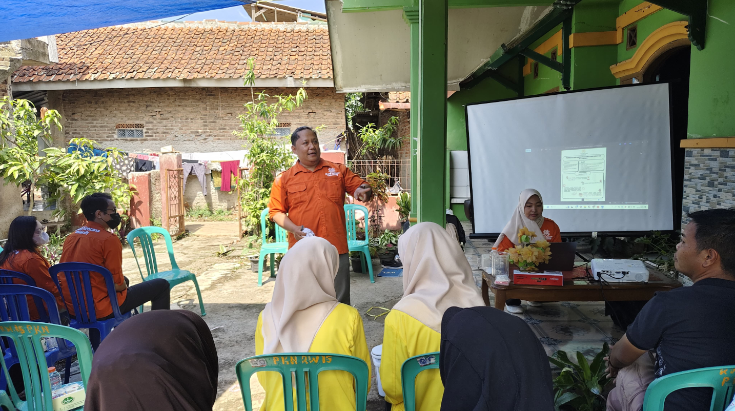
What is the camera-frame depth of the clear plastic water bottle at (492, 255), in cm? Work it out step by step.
Edge pixels: (494, 247), (494, 275)
Physical size across the view ≈ 20.8 cm
Size in pixels = 275 − 247 = 28 px
Focal length ≈ 470 px
Depth = focal length × physical size ÷ size in pixels = 470 × 20.8 ÷ 28 = 349.1 cm
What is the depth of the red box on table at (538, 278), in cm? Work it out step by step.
Edge pixels: (513, 277), (563, 279)
Physical size across the view ≈ 34.4 cm
Size in pixels = √((563 − 513)² + (279 − 277)²) = 50 px
Depth = focal length × physical size ÷ size in pixels = 470 × 34.4 ÷ 50 = 323.4 cm
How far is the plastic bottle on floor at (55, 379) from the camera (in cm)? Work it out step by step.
Edge pixels: (52, 366), (56, 389)
Physical size across the view ≈ 13.2 cm
Size in pixels = √((56 − 52)² + (389 − 366)²) = 23 px
Depth = focal length × physical size ÷ size in pixels = 470 × 13.2 ÷ 23 = 269.7 cm
